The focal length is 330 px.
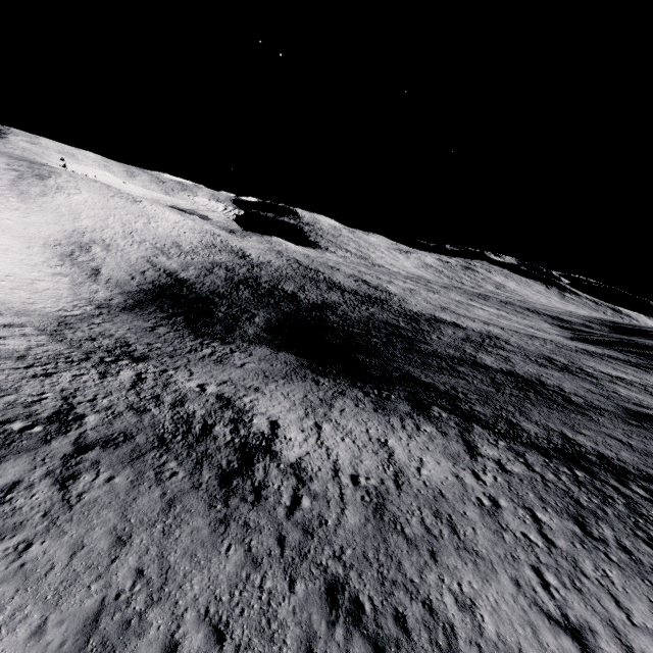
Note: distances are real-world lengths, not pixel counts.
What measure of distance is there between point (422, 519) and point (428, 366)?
86.8 feet

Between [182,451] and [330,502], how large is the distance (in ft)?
23.7

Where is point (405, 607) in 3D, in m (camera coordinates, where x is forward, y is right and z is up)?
(9.31, 2.26, -8.02)

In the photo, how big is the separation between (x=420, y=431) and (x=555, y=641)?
42.4 ft

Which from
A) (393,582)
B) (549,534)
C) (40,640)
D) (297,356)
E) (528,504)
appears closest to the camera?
(40,640)

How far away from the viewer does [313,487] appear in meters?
14.1

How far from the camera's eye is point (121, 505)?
1113 centimetres

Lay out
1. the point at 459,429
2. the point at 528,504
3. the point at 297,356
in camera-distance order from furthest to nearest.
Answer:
the point at 297,356, the point at 459,429, the point at 528,504

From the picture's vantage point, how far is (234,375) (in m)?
28.9

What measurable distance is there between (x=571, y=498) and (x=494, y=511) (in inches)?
216

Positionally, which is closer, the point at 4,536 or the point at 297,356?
the point at 4,536

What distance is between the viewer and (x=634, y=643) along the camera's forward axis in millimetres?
9562

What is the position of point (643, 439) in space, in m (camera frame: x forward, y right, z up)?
(25.81, 25.05, -8.91)

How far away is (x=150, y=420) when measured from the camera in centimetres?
1766

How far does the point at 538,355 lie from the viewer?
51.9m

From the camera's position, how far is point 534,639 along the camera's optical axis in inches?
358

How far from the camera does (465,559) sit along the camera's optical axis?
1148cm

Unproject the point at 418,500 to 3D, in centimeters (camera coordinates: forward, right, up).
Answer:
(1442, 408, -768)

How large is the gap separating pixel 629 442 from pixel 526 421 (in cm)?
722

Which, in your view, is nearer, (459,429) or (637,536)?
(637,536)

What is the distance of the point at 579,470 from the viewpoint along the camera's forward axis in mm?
19594

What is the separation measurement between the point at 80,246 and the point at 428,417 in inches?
2931

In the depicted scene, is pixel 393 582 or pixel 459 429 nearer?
pixel 393 582
